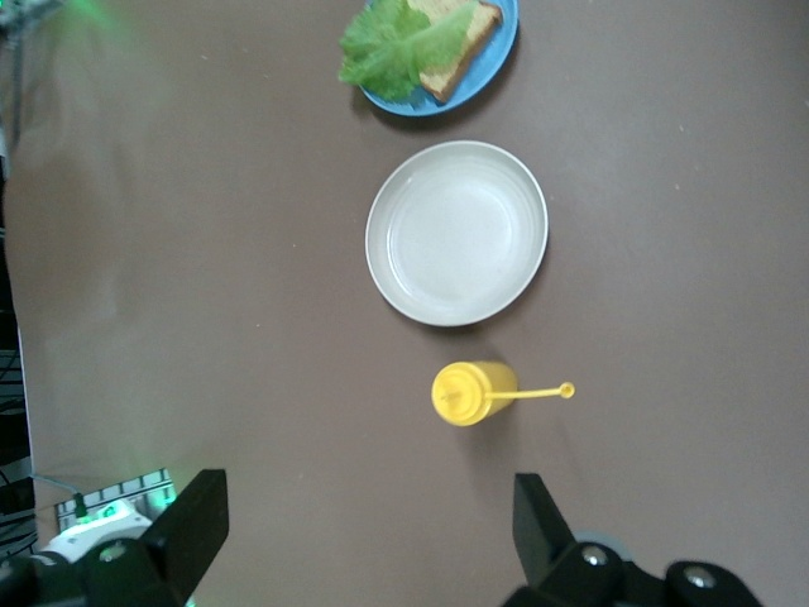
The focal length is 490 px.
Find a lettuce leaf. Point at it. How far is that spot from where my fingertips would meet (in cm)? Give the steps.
Where the fingertips would meet: at (375, 483), depth ~ 16.4 cm
Lettuce leaf: at (392, 43), depth ~ 55.3 cm
Forward = object depth - fingertip depth = 55.3 - 16.4 = 38.9 cm
Right of the fingertips ~ -0.6 cm
Down from the fingertips ~ -35.7 cm
Straight-line distance = sqrt(forward**2 + right**2 + down**2) = sqrt(38.9**2 + (-0.6)**2 + (-35.7)**2) = 52.8 cm
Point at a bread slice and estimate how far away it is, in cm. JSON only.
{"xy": [439, 81], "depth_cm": 54.9}
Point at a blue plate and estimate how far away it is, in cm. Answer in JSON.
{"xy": [487, 63], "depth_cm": 53.9}
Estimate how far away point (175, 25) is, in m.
0.753
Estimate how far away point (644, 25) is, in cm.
49.1
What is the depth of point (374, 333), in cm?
56.0
